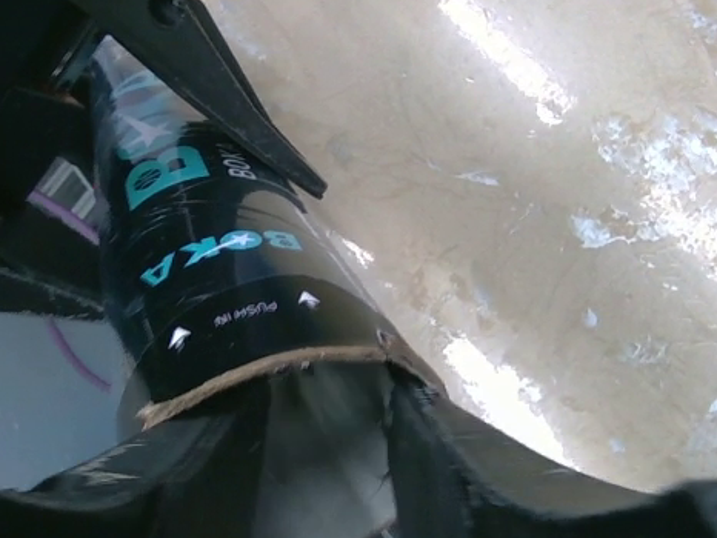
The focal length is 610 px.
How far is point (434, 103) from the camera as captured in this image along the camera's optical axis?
37.3cm

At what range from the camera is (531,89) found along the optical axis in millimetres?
354

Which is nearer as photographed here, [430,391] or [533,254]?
[430,391]

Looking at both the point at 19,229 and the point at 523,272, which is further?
the point at 523,272

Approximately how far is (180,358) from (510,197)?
282 mm

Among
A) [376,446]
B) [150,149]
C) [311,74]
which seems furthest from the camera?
[311,74]

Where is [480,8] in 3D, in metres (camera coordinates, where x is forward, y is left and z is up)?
(0.365, -0.071, 0.153)

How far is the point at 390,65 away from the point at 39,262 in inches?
10.68

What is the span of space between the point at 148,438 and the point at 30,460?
464 millimetres

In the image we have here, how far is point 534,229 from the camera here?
351 mm

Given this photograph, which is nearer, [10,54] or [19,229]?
[10,54]

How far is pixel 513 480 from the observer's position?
7.3cm

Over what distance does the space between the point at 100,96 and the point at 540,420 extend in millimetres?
280

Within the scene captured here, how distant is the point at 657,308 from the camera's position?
32.9cm

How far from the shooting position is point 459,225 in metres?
0.37

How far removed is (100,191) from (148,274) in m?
0.07

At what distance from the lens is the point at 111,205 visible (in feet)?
0.55

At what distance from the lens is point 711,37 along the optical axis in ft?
1.07

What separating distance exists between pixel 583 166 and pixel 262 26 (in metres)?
0.23

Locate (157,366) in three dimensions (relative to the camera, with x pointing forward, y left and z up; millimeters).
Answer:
(110, 37, -18)

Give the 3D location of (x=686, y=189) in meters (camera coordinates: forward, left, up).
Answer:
(0.326, -0.172, 0.041)

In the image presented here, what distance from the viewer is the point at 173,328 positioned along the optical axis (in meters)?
0.11

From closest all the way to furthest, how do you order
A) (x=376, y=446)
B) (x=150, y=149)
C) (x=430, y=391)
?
(x=430, y=391)
(x=376, y=446)
(x=150, y=149)
